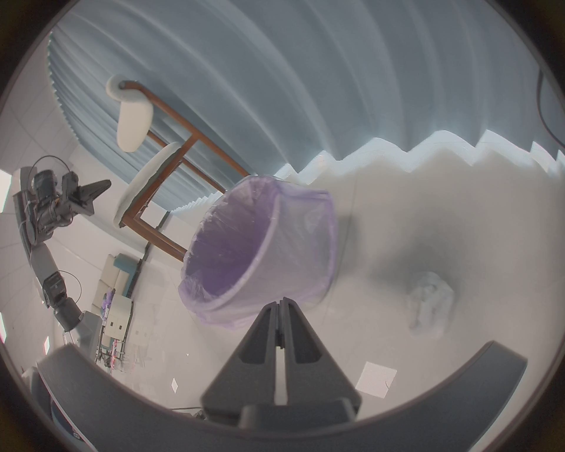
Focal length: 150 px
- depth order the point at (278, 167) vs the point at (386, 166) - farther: the point at (278, 167)
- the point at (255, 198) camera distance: 273 millimetres
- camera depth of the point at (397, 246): 268 millimetres
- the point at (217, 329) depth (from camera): 439 millimetres
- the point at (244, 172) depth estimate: 607 millimetres
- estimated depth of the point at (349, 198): 408 millimetres
